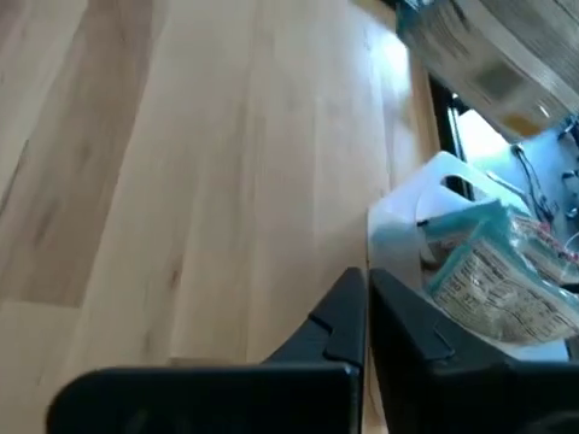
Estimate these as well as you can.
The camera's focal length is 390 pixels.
Of the spot at pixel <518, 315> and the spot at pixel <285, 82>, the camera is closer to the spot at pixel <518, 315>.
The spot at pixel <531, 101> is at a depth of 21.5 centimeters.
Measured from the camera, the spot at pixel <572, 186> is 316.4 centimeters away.
In this image, the depth of the spot at pixel <285, 57> is roughly 35.4 centimeters.
Straight-line distance, the spot at pixel <224, 276> to the spot at pixel <126, 203>: 6.9 centimeters.
